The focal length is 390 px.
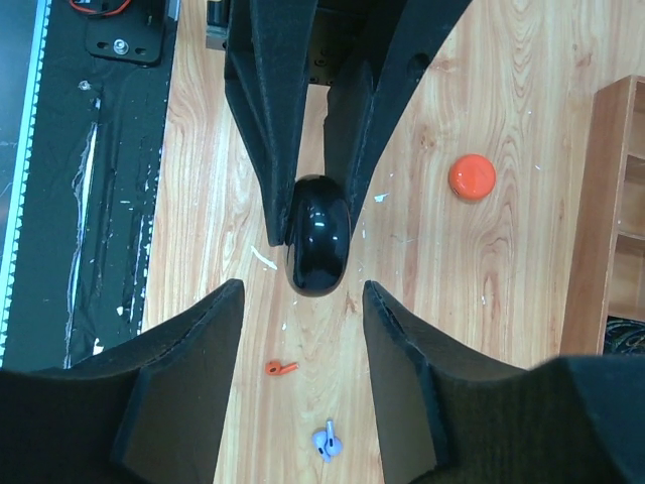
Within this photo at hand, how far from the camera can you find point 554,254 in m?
0.444

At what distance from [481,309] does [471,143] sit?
183 mm

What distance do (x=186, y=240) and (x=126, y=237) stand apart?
0.188 ft

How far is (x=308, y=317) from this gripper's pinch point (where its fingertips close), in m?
0.258

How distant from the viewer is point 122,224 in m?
0.379

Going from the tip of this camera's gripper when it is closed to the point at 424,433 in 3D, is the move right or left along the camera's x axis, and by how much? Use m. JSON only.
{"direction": "right", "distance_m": 0.024}

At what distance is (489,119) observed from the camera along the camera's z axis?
0.441m

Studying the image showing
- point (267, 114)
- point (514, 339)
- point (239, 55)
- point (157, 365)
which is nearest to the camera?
point (157, 365)

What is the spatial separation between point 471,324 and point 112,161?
406 mm

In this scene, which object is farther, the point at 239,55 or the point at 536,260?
the point at 536,260

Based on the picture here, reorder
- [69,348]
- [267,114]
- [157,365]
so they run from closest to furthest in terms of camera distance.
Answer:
[157,365]
[267,114]
[69,348]

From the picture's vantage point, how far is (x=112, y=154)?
38.0 centimetres

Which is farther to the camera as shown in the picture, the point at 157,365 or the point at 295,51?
the point at 295,51

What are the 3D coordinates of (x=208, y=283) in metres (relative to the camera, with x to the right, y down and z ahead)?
(-0.110, 0.044, 0.388)

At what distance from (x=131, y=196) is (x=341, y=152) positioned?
29.4 cm

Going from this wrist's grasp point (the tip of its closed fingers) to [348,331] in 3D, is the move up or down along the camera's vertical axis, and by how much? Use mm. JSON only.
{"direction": "down", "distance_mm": 75}

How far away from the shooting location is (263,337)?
0.393 meters

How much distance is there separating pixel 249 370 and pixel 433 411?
0.356 metres

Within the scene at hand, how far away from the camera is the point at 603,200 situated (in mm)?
419

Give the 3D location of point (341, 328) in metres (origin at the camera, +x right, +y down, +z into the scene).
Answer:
(0.022, 0.091, 0.405)

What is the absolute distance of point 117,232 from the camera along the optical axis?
14.86 inches

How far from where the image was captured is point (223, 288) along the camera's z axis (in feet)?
0.443

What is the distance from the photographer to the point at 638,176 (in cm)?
44.9

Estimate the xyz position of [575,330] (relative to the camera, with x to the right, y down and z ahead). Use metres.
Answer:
(0.279, 0.099, 0.422)

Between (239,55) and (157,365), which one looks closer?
(157,365)

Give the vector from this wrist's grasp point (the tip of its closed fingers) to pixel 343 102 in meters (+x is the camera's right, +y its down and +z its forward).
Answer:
(0.016, -0.076, 0.013)

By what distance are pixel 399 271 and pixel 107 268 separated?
0.292 m
